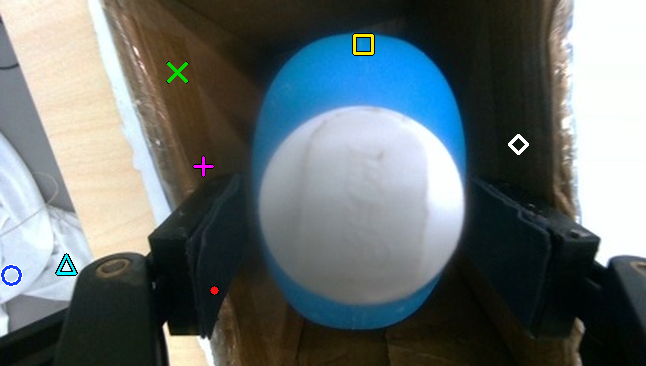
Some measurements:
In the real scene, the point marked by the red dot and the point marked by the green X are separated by 6.2 cm, point to point.
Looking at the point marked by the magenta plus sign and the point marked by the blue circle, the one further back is the point marked by the blue circle.
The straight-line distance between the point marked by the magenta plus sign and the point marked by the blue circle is 135.2 cm.
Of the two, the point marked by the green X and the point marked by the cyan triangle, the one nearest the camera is the point marked by the green X.
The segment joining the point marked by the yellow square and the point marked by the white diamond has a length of 5.1 cm.
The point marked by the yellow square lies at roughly 7.2 cm from the camera.
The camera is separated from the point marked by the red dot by 7.3 cm.
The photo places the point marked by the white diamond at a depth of 8.9 cm.
